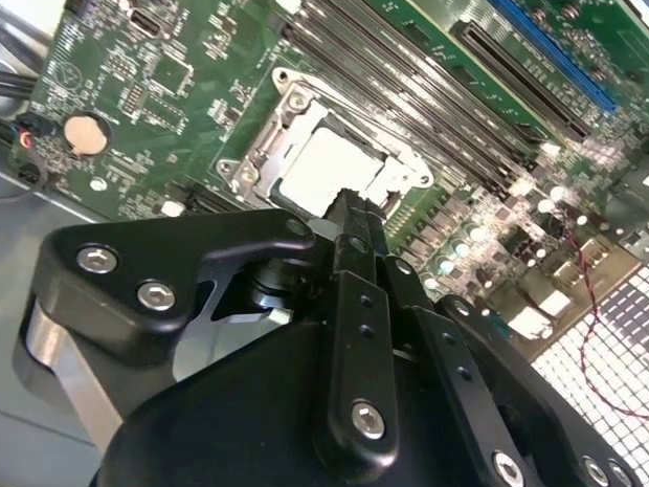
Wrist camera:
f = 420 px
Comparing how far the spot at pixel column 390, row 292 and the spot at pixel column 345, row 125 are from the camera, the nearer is the spot at pixel column 390, row 292.
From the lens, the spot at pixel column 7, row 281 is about 17.9 cm away.
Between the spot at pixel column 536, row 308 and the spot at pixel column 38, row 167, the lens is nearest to the spot at pixel column 38, row 167.
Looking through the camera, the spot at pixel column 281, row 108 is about 20.5 cm away.
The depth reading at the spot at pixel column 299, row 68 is 20.1 cm.
